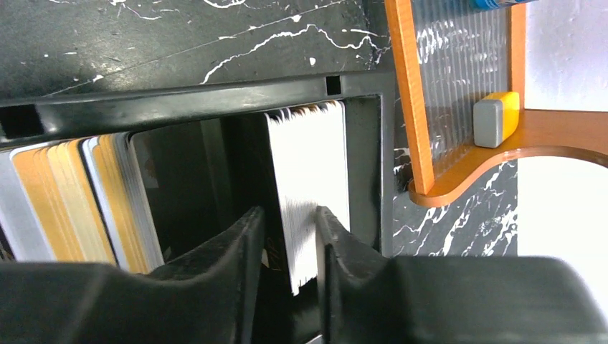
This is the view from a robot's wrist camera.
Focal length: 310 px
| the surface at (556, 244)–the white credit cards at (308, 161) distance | 19 in. |
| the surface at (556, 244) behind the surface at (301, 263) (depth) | 11 in. |
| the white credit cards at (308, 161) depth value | 6 in. |
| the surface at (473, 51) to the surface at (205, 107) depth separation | 7 in. |
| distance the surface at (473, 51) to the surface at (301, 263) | 10 in. |
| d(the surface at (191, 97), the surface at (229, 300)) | 3 in. |
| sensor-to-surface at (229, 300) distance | 3 in. |
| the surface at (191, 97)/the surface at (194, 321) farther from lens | The surface at (191, 97). |
